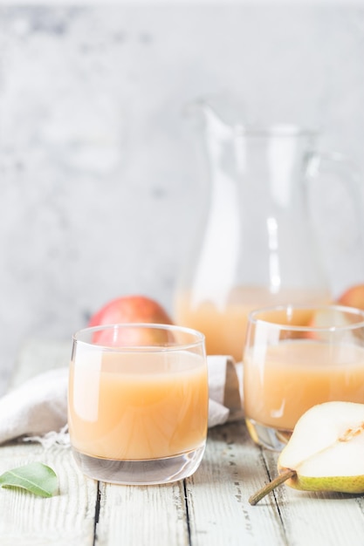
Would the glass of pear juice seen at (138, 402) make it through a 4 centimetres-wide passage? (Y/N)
N
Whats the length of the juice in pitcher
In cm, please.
11.9
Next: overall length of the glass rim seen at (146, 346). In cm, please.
8.2
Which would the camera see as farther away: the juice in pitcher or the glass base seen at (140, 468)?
juice in pitcher
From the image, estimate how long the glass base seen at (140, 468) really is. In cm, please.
7.1
